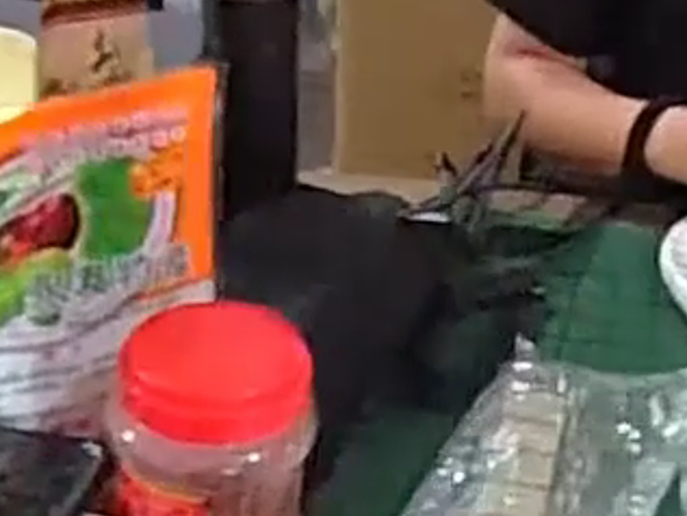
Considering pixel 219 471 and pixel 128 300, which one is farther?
pixel 128 300

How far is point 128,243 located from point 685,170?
45.0cm

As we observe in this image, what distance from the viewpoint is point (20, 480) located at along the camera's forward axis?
71.0 centimetres

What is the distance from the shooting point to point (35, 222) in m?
0.652

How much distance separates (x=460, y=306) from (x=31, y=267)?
0.330 metres

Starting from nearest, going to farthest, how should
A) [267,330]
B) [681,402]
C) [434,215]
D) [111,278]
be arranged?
[267,330], [111,278], [681,402], [434,215]

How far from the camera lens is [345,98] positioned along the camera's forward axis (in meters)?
2.274

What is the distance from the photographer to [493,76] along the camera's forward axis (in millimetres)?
1142

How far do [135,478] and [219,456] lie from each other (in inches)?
1.60

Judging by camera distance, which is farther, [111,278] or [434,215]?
[434,215]

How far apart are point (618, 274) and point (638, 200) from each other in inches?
6.45

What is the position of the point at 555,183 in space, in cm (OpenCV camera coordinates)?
(17.3, -6.1, 109.5)

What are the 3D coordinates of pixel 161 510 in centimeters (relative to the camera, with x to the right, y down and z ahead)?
(-8.2, 11.5, 62.6)

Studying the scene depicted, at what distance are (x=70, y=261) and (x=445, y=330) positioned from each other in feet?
0.940

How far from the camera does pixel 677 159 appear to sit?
0.964 metres

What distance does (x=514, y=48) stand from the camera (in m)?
1.117

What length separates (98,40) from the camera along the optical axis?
2.362 ft

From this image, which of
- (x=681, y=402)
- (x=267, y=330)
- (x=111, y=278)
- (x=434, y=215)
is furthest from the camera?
(x=434, y=215)

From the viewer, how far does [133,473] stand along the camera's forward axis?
634 millimetres

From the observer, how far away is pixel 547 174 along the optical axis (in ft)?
3.613

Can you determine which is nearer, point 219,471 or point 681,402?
point 219,471

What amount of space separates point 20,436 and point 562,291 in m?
0.390

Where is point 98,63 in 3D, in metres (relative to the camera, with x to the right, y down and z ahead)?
(-0.126, -0.101, 0.721)
